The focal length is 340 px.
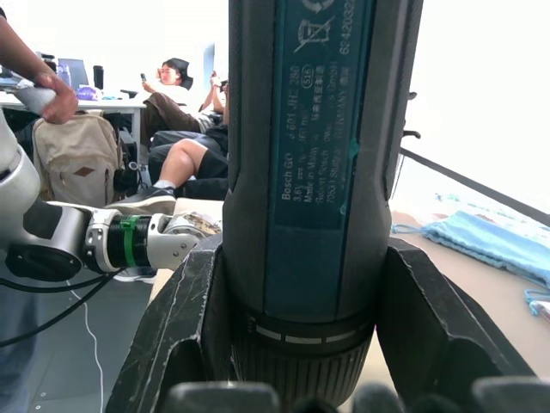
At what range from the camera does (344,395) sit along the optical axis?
8.9cm

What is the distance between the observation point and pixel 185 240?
0.356 metres

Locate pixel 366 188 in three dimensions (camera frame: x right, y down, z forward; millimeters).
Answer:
(17, -3, 63)

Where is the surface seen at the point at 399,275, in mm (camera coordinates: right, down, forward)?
(27, 16, 72)

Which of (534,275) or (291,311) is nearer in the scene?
(291,311)

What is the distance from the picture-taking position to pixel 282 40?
0.057 meters

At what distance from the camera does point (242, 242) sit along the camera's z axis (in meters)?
0.070

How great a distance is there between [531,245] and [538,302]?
9.29 inches

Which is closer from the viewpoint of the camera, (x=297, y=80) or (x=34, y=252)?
(x=297, y=80)

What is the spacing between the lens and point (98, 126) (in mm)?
1135

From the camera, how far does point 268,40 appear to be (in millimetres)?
57

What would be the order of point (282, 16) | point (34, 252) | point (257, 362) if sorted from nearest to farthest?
point (282, 16) → point (257, 362) → point (34, 252)

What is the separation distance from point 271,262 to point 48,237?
337 mm

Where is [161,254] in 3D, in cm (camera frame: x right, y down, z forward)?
(-11.8, 5.3, 35.5)

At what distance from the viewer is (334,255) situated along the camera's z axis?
6.6 cm

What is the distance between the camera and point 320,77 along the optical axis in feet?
0.188

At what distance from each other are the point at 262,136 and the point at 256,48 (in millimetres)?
15

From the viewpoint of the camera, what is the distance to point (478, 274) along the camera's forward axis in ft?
2.044

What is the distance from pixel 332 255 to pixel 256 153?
25 mm

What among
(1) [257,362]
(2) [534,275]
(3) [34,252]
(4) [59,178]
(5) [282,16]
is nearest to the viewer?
(5) [282,16]

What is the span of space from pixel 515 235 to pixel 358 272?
86.4 centimetres

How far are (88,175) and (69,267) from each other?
3.023ft
